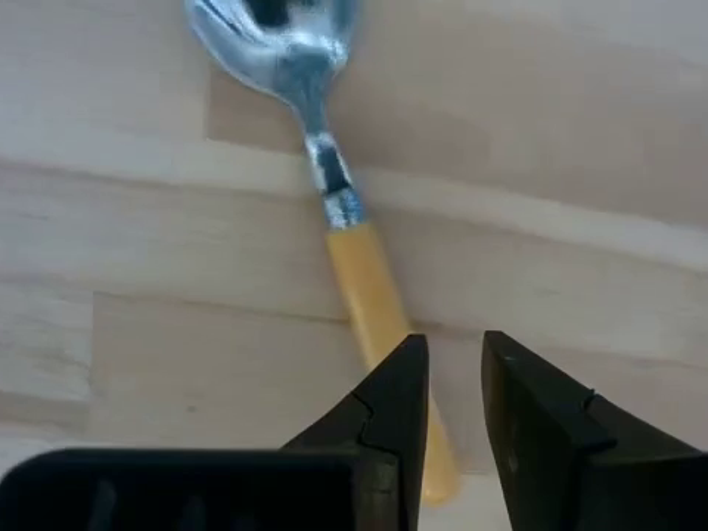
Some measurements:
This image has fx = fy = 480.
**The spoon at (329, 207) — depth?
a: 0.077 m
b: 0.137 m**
b

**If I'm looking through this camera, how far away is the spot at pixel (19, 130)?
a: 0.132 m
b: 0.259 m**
a

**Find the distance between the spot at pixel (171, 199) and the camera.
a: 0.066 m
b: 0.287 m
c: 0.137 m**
c

